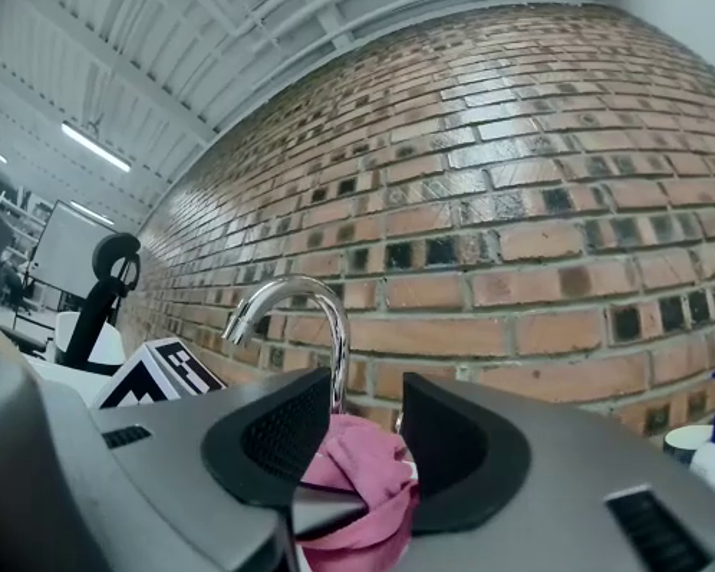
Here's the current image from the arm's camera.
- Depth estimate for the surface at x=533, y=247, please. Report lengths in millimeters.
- 239 millimeters.
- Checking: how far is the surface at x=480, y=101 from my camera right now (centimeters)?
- 33.8 centimeters.
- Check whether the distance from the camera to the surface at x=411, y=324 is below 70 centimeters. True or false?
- True.
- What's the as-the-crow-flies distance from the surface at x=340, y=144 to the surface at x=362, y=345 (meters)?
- 0.506 meters.
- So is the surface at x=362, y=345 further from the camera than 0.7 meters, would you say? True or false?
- False.
